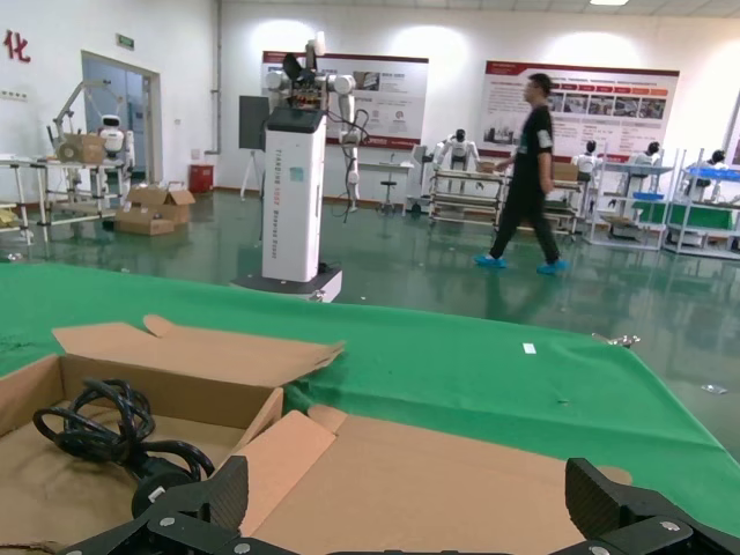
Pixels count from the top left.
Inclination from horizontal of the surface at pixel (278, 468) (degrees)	41 degrees
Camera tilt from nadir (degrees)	74 degrees
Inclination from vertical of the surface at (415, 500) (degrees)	83 degrees
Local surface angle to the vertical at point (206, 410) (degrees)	7 degrees
